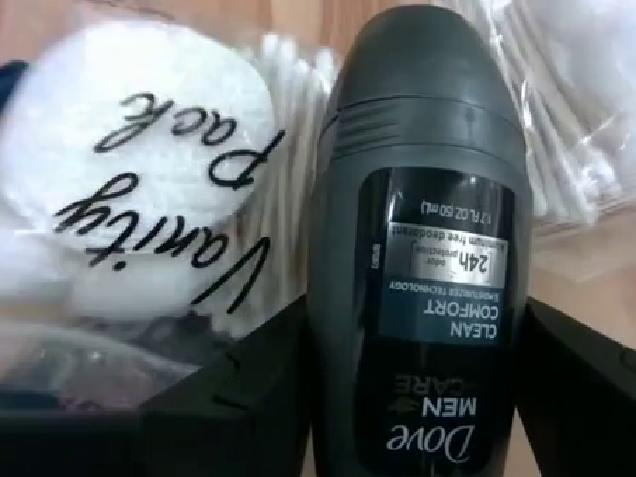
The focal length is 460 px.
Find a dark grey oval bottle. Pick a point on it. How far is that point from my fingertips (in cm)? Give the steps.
Where the fingertips would meet: at (419, 318), depth ≈ 10.9 cm
Dark grey oval bottle: at (420, 226), depth ≈ 7.7 cm
Forward = object depth - fingertip depth = 7.7 - 10.9 = -3.2 cm
Right of the fingertips ≈ -0.3 cm
Down from the fingertips ≈ -2.1 cm
Straight-line distance = sqrt(forward^2 + right^2 + down^2) = sqrt((-3.2)^2 + (-0.3)^2 + (-2.1)^2) = 3.8 cm
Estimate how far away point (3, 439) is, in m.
0.033
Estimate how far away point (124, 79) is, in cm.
11.6
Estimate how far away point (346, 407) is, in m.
0.078
